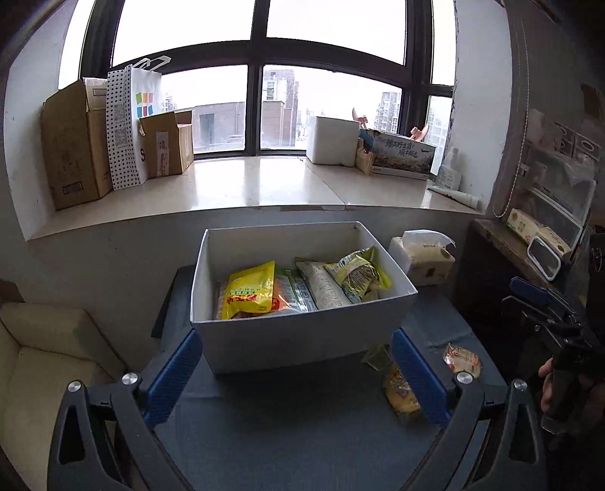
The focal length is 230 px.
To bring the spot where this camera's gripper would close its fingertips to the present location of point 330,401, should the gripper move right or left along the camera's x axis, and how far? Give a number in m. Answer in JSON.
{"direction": "right", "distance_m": 0.043}

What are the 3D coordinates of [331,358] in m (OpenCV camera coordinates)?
(0.049, 0.146, 0.328)

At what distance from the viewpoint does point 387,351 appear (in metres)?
0.342

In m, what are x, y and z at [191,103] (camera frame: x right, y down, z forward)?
(-0.436, -0.642, 0.706)

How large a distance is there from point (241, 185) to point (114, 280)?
415 millimetres

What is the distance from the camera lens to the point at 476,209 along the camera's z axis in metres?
0.620

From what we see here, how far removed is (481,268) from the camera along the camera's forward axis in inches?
30.09

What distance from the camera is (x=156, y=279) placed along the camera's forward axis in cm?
48.2

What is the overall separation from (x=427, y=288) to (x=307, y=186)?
38.4 cm

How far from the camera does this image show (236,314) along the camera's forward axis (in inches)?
12.19

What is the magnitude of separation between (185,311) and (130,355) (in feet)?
1.789

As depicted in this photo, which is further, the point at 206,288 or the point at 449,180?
the point at 449,180

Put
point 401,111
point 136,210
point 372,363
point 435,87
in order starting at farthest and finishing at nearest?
point 401,111 > point 435,87 > point 136,210 > point 372,363

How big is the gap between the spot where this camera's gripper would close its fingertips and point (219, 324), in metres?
0.132

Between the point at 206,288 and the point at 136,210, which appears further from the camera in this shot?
the point at 136,210

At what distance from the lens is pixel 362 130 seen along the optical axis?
28.70 inches

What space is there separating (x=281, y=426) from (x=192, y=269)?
1.232 ft

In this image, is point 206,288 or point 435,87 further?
point 435,87

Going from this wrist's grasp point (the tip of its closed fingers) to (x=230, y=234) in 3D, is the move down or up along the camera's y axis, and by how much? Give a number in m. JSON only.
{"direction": "up", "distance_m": 0.083}

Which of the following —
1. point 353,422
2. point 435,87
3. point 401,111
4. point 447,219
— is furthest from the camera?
point 401,111

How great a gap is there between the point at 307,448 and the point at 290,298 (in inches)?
9.11

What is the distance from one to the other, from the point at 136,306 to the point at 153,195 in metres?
0.302

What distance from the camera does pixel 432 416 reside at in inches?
2.43

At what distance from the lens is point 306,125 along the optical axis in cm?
87.7

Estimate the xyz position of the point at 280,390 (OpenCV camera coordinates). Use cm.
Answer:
(-2.4, 17.6, 28.3)

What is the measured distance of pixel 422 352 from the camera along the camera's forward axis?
0.274 feet

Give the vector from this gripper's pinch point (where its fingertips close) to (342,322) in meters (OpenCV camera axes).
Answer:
(0.053, 0.039, 0.142)
